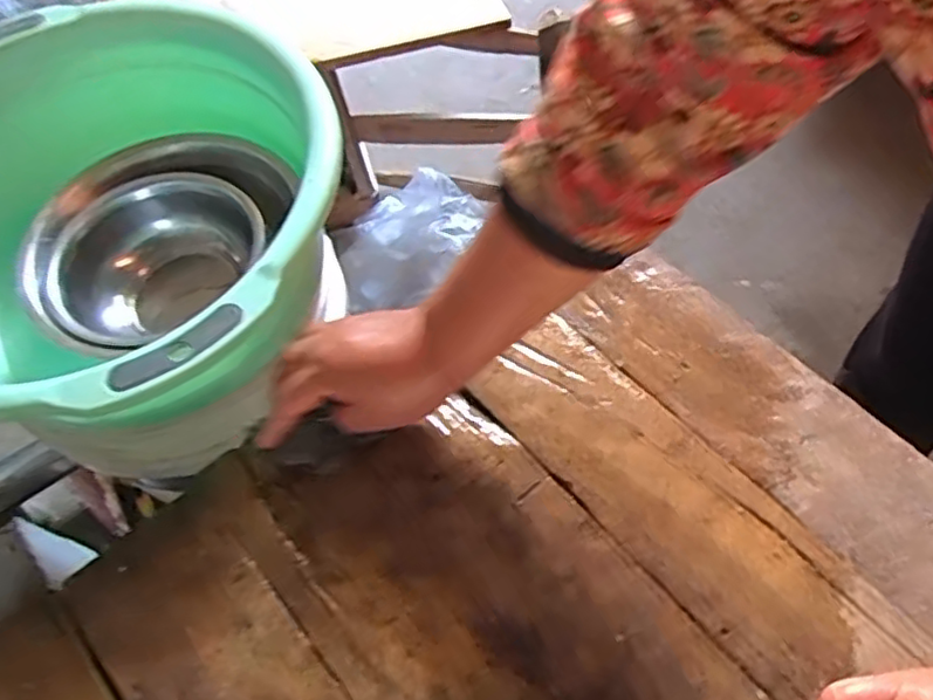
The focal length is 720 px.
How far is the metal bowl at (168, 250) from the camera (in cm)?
60.6
